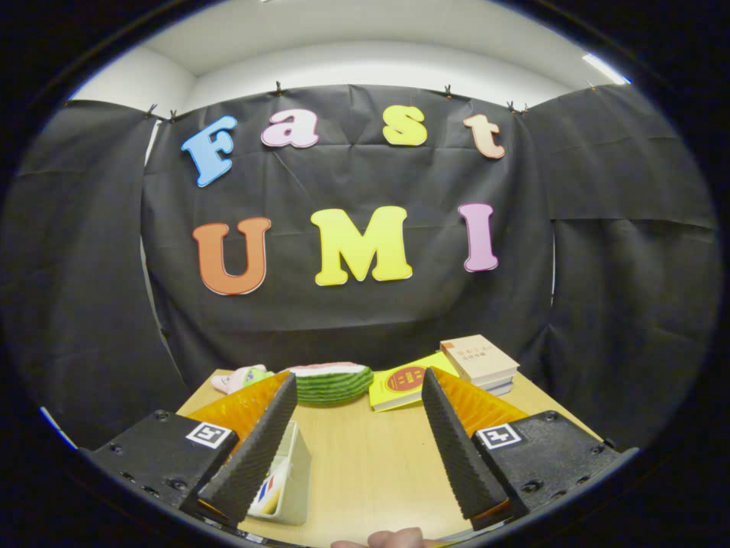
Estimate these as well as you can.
Depth estimate for the yellow book at (404, 385), please. -> about 60.9 cm
Estimate the camera's range to the watermelon-slice toy at (332, 382). -> about 59.3 cm
what depth is the spot at (236, 320) at -> about 82.5 cm
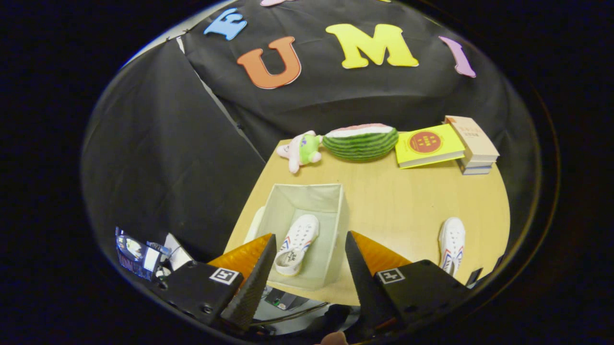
Depth estimate for the spot at (367, 251), please. -> about 10.6 cm
Estimate the camera's range to the yellow book at (428, 144). -> about 43.4 cm
what depth is the wooden table at (407, 201) at -> about 41.7 cm
